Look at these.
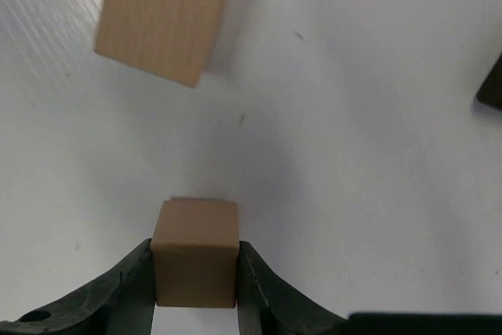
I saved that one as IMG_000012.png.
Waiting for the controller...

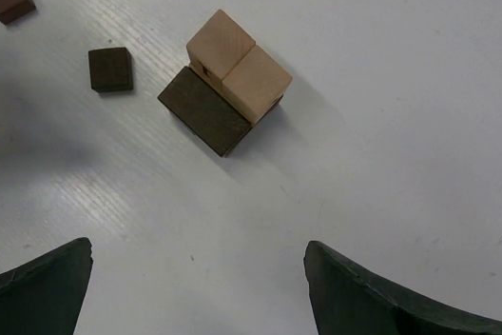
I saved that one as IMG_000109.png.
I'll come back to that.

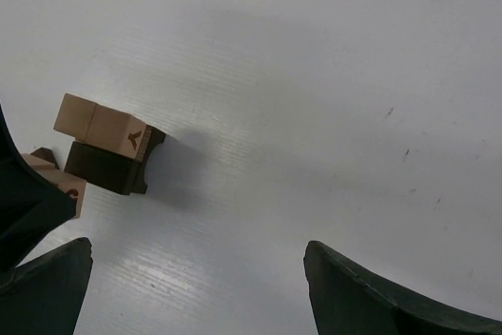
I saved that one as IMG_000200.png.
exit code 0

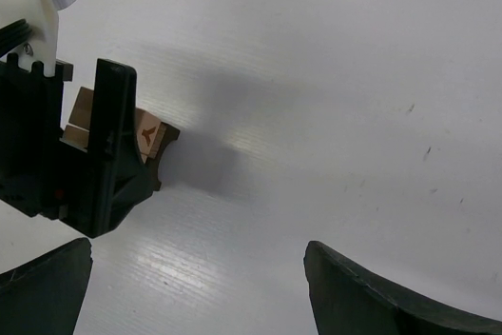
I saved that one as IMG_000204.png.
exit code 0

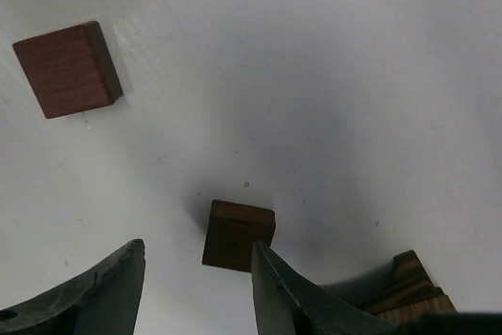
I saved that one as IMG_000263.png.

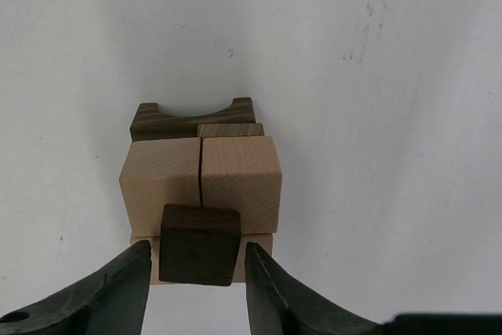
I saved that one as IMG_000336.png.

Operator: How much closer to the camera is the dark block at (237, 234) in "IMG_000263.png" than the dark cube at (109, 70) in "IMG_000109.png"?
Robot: 11.3 cm
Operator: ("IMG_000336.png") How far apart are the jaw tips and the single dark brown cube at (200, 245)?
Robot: 0.8 cm
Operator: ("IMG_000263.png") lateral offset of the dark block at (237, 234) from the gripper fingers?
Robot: right by 1.7 cm
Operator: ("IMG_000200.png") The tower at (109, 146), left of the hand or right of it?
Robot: left
